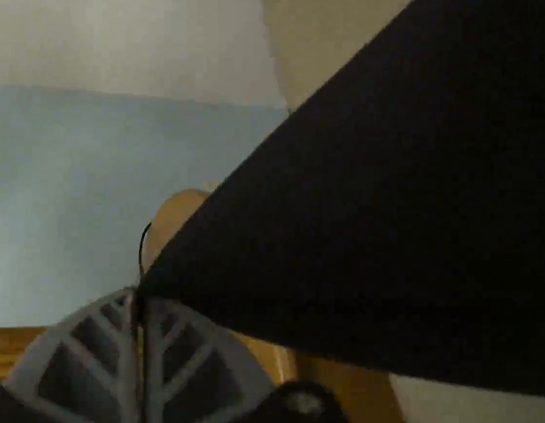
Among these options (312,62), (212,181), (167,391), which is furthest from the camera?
(212,181)

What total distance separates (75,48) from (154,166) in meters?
0.354

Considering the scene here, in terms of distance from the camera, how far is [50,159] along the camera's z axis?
103.3 centimetres

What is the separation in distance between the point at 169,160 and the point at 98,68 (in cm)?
30.4

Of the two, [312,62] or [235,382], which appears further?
[312,62]

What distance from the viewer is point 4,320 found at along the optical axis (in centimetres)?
81.5

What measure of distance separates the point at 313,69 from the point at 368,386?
272 millimetres

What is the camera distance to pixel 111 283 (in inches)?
37.72

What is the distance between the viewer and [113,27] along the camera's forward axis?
1035 millimetres

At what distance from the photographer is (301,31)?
0.978ft

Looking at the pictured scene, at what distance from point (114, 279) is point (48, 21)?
61.1 centimetres

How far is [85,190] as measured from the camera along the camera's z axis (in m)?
1.038

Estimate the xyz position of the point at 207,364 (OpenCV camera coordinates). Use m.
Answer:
(-0.011, 0.030, 0.092)

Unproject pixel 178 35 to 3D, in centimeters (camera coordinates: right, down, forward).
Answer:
(-21.3, -43.2, 111.8)

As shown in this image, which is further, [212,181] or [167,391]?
[212,181]

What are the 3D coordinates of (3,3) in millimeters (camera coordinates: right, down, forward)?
(-566, -457, 883)

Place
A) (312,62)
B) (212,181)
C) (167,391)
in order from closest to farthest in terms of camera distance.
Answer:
(167,391) < (312,62) < (212,181)

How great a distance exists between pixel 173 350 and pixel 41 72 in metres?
1.195

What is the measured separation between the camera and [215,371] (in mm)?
93

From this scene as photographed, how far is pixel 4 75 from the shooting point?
1.052 meters

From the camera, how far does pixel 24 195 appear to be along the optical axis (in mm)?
958

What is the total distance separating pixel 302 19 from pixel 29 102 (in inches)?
40.08
